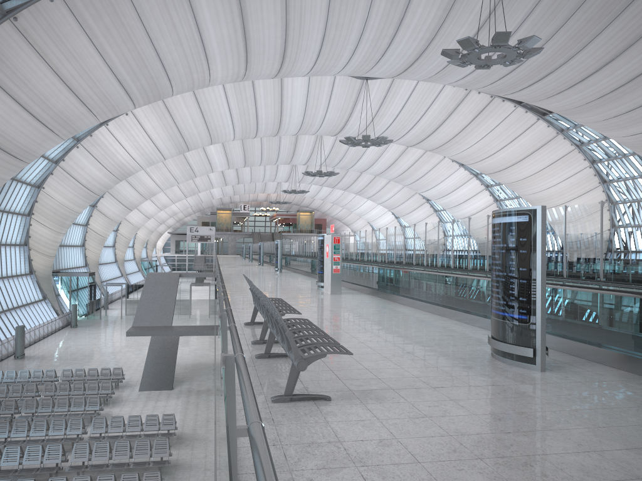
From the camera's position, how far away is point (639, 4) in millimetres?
26380

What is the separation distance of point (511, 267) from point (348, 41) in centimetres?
2420

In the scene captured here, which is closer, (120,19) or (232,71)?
(120,19)

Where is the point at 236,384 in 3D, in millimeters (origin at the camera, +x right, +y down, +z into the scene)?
(-842, 1436, 5549)

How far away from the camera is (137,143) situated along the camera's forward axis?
1677 inches

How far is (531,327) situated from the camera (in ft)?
20.8

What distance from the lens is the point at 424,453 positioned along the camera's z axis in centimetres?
372

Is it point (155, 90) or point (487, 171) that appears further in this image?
point (487, 171)

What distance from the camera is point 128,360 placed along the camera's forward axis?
31.2m

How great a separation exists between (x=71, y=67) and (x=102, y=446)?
54.6ft

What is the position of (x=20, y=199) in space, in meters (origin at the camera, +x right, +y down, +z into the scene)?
(-20.66, -2.82, 38.21)

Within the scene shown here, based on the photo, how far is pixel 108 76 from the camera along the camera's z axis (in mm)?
25654

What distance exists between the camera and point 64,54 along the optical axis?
23.6 meters

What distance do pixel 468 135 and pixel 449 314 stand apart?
39.7 metres

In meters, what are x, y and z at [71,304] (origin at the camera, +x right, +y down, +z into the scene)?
(-21.76, 5.54, 48.42)

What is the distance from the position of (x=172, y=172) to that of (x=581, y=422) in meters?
60.7

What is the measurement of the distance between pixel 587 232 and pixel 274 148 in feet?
181

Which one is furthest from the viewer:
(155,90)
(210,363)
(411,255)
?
(210,363)

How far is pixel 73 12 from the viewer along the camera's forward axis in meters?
22.3

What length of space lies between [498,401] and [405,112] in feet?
140

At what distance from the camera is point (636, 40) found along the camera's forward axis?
28.2m

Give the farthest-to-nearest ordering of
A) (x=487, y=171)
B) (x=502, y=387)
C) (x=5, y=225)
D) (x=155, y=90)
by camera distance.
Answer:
(x=487, y=171) → (x=5, y=225) → (x=155, y=90) → (x=502, y=387)

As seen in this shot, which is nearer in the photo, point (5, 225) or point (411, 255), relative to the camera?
point (411, 255)
